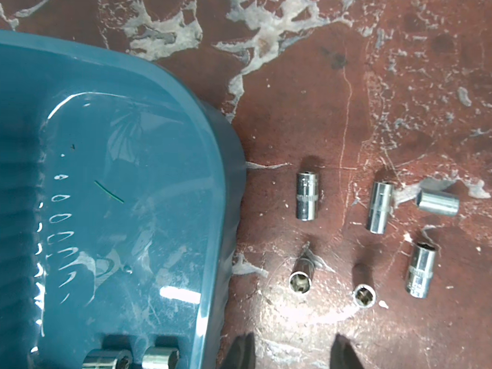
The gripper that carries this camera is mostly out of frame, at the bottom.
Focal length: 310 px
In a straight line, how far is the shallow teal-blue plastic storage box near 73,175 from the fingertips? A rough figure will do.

around 0.19 m

